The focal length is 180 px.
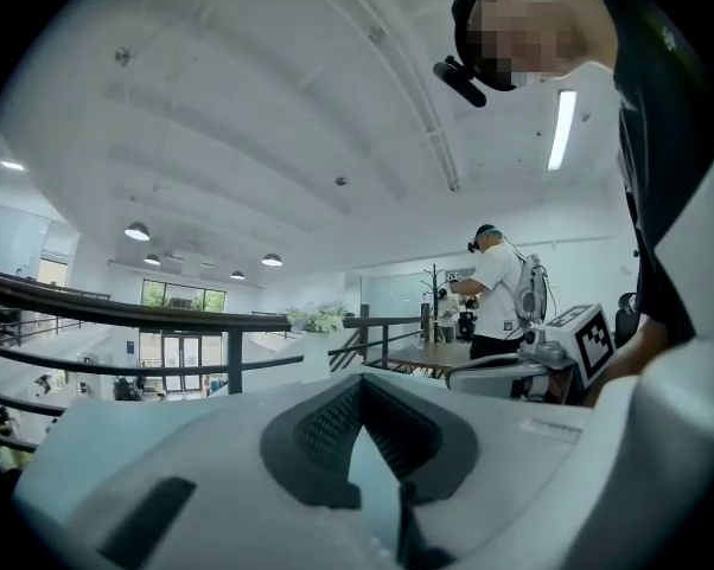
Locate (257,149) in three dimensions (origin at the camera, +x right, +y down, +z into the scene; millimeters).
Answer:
(-1655, -2269, 2366)

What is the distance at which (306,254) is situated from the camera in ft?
17.261

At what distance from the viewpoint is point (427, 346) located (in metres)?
1.668

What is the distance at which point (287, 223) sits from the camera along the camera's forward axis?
14.538ft

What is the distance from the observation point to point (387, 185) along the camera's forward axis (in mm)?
3131

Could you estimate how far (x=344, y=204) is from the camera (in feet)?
13.168

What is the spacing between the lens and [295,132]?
2124 mm

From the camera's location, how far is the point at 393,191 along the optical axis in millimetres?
3290

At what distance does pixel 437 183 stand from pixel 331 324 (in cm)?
362.9

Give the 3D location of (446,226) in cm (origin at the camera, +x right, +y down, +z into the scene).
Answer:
(166.1, -108.7, 305.3)

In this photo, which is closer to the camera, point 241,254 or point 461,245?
point 461,245

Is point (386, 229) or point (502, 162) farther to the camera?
point (386, 229)

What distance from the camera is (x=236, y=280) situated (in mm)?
5396

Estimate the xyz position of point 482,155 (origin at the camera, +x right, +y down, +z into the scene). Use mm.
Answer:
(1943, -2028, 2098)

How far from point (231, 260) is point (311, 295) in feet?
10.457

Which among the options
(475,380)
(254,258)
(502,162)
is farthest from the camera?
(254,258)

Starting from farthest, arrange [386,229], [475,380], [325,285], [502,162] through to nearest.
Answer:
[325,285] > [386,229] > [502,162] > [475,380]

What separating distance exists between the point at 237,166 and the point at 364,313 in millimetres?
3901

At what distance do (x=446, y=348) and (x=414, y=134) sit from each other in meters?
2.834

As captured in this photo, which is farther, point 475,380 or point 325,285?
point 325,285

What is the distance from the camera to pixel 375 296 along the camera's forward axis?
568.4cm

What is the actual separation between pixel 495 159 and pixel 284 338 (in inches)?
255.20

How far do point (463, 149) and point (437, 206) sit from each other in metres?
1.260
